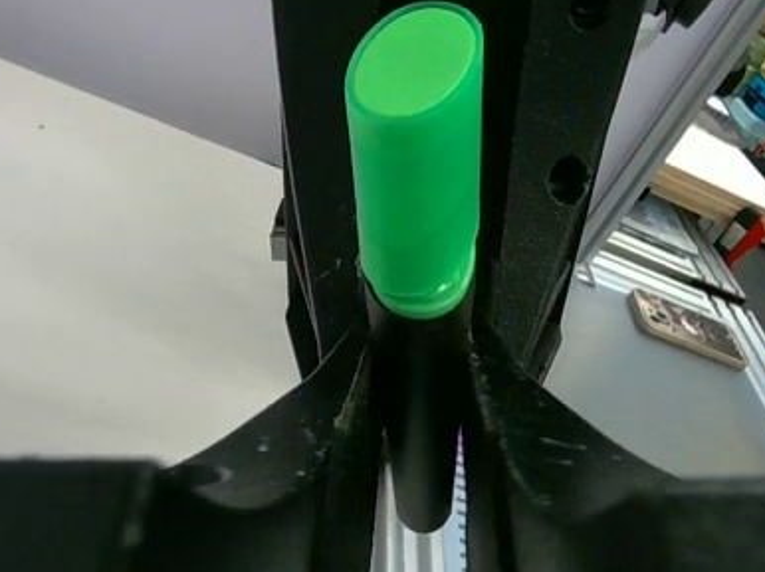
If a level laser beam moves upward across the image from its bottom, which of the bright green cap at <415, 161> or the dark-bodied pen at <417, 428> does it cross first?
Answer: the dark-bodied pen
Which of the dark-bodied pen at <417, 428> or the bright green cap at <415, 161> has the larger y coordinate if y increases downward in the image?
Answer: the dark-bodied pen
